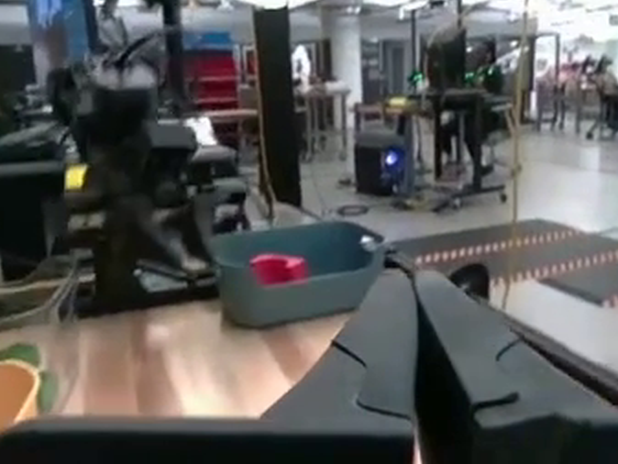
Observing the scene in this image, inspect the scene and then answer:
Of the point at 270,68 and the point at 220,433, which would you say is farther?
the point at 270,68

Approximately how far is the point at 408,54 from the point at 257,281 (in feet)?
18.852

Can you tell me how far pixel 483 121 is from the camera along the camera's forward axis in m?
5.430

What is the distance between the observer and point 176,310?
74.4 centimetres

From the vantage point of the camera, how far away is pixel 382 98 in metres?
6.125

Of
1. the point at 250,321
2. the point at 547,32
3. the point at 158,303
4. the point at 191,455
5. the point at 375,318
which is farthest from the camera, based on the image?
the point at 547,32

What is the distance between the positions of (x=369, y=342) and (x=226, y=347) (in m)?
0.579

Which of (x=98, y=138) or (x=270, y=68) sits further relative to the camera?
(x=270, y=68)

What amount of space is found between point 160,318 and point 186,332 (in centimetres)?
6.3

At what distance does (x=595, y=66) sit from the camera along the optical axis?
581.3 cm

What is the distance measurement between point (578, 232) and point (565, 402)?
475.5 centimetres

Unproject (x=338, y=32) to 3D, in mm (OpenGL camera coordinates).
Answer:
(306, 2063, -6002)

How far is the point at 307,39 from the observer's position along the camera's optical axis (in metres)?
6.044

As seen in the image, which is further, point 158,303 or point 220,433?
point 158,303

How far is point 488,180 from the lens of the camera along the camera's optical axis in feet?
19.267

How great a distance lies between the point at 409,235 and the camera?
14.824 feet

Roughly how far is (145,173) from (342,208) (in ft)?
16.177

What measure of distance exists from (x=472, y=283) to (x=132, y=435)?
0.734m

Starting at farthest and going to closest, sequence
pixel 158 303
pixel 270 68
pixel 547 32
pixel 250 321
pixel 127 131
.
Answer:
1. pixel 547 32
2. pixel 270 68
3. pixel 158 303
4. pixel 250 321
5. pixel 127 131

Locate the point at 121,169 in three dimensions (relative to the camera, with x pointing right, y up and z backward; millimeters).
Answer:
(-182, 62, -587)

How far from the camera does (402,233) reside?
15.058ft

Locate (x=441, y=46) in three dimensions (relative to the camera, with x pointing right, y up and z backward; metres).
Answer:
(1.228, 1.721, -5.362)

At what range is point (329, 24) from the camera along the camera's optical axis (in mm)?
5984
